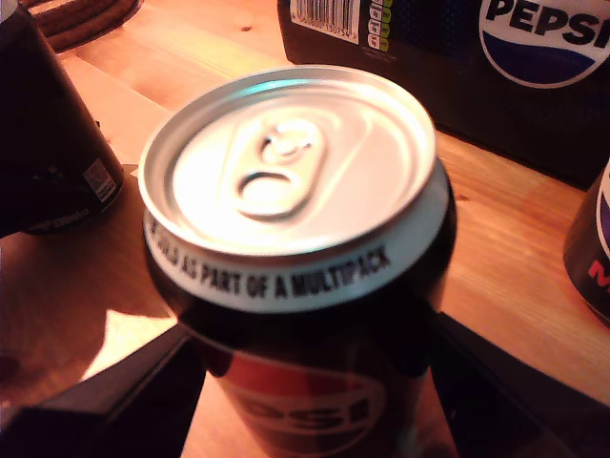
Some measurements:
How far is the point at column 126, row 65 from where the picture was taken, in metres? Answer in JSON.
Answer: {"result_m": 0.369}
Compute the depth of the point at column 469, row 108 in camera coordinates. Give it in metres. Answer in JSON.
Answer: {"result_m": 0.230}
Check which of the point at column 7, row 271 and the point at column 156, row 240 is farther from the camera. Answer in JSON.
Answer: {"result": "point at column 7, row 271"}
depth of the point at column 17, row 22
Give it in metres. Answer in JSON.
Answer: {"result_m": 0.179}
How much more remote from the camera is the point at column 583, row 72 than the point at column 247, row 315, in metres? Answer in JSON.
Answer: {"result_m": 0.114}
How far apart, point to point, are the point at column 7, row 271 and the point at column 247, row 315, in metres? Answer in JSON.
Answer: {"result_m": 0.220}
